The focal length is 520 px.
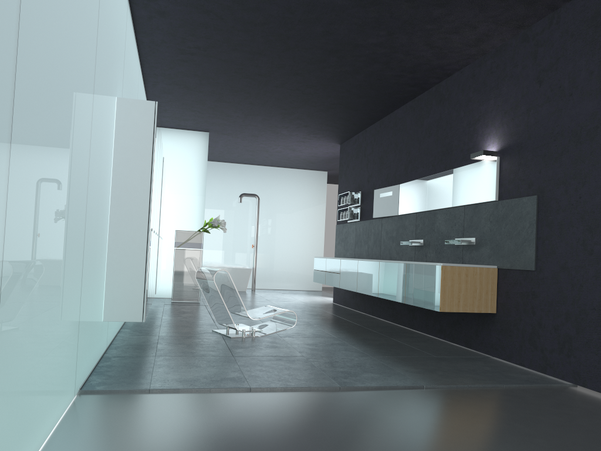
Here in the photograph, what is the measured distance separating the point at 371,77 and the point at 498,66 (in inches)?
76.7

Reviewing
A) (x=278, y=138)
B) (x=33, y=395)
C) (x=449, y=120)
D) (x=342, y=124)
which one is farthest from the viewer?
(x=278, y=138)

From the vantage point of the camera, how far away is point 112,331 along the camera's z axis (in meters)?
6.07

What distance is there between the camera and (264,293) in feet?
47.1

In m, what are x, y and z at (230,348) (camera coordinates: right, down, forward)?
(-0.79, 1.27, 5.91)

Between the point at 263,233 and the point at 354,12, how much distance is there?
10617 millimetres

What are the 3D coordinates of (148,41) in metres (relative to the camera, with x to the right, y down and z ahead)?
(-2.00, -2.55, 6.82)

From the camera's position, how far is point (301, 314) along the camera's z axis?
967cm

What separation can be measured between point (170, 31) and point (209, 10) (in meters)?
0.86

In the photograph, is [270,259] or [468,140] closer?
[468,140]

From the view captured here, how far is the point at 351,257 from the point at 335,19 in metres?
6.10

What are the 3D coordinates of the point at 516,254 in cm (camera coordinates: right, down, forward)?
(242, 20, 582)

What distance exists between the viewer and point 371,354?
19.6ft

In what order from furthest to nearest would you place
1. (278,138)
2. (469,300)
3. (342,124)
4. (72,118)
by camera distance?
(278,138)
(342,124)
(469,300)
(72,118)

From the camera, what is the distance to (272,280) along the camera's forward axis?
627 inches

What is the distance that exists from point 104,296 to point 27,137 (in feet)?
10.2

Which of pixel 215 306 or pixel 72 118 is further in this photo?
pixel 215 306

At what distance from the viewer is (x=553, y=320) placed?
5.23 m

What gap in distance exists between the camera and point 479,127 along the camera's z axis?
6.73m

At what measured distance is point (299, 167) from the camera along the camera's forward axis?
52.6ft

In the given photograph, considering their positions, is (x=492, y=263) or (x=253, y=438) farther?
(x=492, y=263)

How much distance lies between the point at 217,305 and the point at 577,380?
13.7 ft

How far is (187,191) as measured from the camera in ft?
38.2
